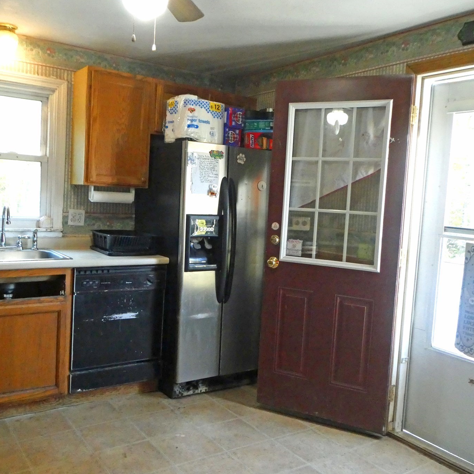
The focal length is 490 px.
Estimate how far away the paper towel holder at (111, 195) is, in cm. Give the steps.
Endpoints: (88, 193), (134, 196)
Actual size ≈ 32.7 cm
Size in the image = √((134 - 88)² + (196 - 193)²) = 46 px
Depth = focal length · actual size / size in the image = 490 · 32.7 / 46 = 348.3 cm
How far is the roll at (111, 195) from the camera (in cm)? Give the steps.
Endpoints: (88, 193), (134, 196)
Actual size ≈ 32.8 cm
Size in the image = √((134 - 88)² + (196 - 193)²) = 46 px
Depth = focal length · actual size / size in the image = 490 · 32.8 / 46 = 349.4 cm
